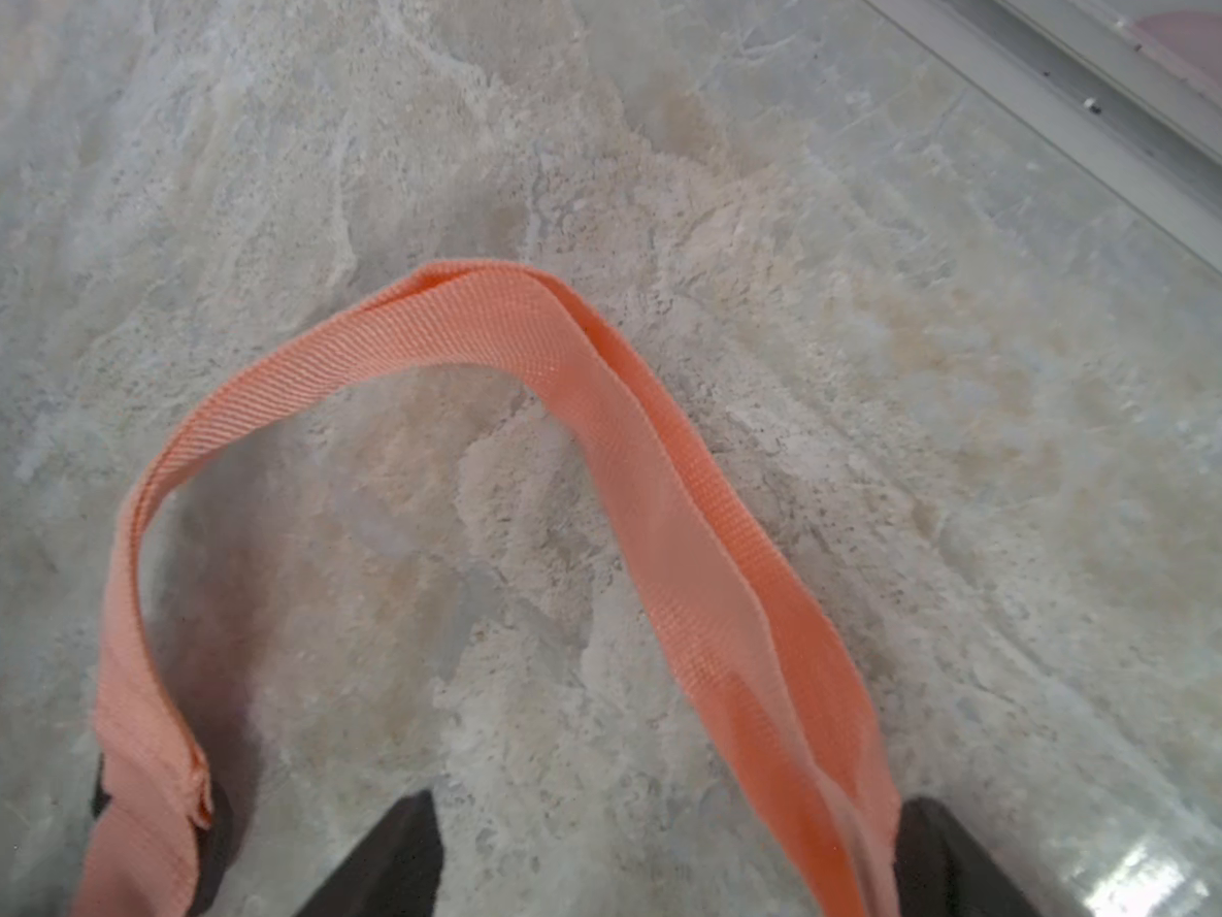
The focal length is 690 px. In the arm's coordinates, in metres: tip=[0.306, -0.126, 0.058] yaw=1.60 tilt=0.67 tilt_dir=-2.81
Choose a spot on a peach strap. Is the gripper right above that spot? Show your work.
Peach strap: at (548, 341)
Spot straight below the gripper: (730, 763)
Gap right in the picture ~ -0.039 m
Gap up in the picture ~ 0.079 m
Picture right, in the arm's axes = (cos(yaw), sin(yaw)) = (cos(1.60), sin(1.60)) = (-0.029, 1.000)
Picture up, in the arm's axes = (-sin(yaw), cos(yaw)) = (-1.000, -0.029)
Move = gap right * picture right + gap up * picture up = -0.039 * (-0.029, 1.000) + 0.079 * (-1.000, -0.029) = (-0.078, -0.041) m
Target = tip + move = (0.306, -0.126) + (-0.078, -0.041) = (0.228, -0.167) m
Length of the move = sqrt((-0.078)**2 + (-0.041)**2) = 0.088 m
Lined up (within 0.02 m)? 0.088 >= 0.02, so no
